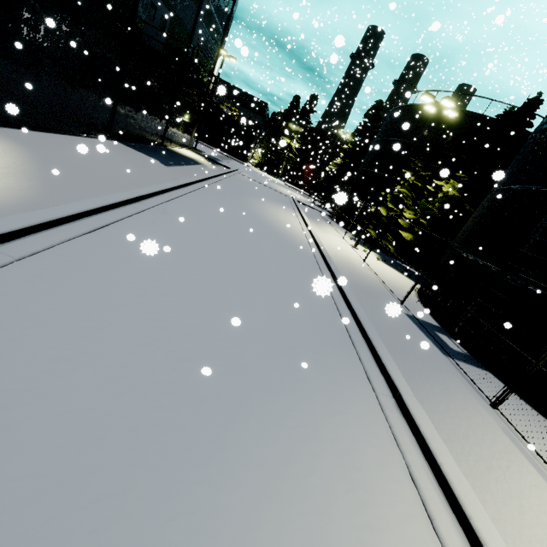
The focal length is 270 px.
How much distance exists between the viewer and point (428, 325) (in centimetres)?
1070

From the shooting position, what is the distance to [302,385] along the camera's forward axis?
458cm

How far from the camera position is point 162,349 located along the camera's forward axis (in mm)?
3969

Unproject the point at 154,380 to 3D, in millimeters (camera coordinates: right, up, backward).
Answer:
(-1506, -1355, -3455)

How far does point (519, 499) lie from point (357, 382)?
2.98 meters

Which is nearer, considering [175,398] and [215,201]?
[175,398]

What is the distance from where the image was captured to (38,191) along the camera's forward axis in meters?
7.04

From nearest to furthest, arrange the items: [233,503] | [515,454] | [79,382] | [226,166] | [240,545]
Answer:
1. [240,545]
2. [233,503]
3. [79,382]
4. [515,454]
5. [226,166]

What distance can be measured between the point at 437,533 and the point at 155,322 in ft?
15.3

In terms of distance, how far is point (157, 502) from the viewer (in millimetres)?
2422

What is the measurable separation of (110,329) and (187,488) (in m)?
2.31

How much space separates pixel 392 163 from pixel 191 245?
23389 mm

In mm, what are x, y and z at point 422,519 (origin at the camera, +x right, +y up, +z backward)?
(1857, -3060, -3406)

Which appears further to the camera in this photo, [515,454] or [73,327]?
[515,454]

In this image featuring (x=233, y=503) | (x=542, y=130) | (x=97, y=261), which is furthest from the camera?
(x=542, y=130)

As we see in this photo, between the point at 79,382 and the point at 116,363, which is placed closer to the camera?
the point at 79,382

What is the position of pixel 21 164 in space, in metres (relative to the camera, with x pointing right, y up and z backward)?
(-7.05, 3.05, -7.66)

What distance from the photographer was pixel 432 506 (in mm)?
3531

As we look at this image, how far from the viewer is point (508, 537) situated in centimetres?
393

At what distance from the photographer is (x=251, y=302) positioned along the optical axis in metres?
6.32

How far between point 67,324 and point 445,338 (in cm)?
1129

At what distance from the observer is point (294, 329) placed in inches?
240

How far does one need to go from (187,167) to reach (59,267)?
17.5 meters
